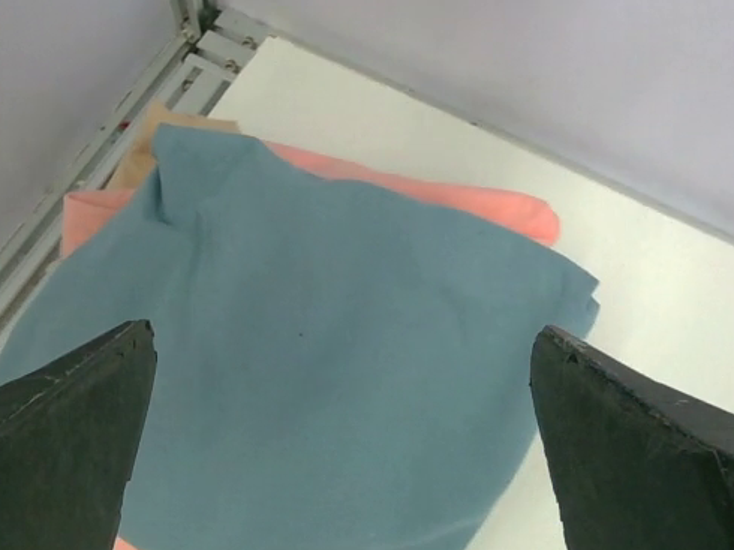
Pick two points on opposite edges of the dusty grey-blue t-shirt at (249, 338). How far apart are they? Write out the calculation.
Actual span ≈ 24.6 cm
Edges: (93, 237), (497, 499)
Span in the image = √((497 − 93)² + (499 − 237)²) = 482 px
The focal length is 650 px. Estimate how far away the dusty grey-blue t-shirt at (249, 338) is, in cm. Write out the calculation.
Distance from the camera = focal length × actual span ÷ span in the image = 650 × 24.6 ÷ 482 = 33.2 cm
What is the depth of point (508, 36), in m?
0.46
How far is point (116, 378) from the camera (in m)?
0.13
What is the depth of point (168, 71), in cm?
57.5
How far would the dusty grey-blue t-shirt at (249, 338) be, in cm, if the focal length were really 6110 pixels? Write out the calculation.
Distance from the camera = focal length × actual span ÷ span in the image = 6110 × 24.6 ÷ 482 = 311.8 cm
